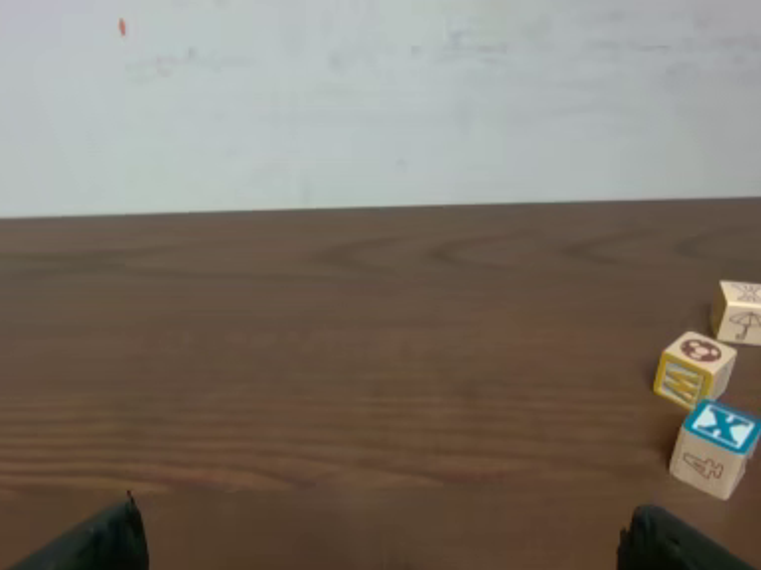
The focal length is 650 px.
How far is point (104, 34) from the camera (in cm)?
52.9
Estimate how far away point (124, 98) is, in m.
0.556
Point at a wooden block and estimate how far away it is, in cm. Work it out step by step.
Position in the image: (744, 314)
Edge pixels: (742, 342), (747, 282)
Apparent size = sqrt((747 - 742)^2 + (342 - 282)^2) = 60 px
Real size: about 3.8 cm
Distance = focal length * real size / apparent size = 650 * 3.8 / 60 = 41.2 cm
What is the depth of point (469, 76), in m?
0.547
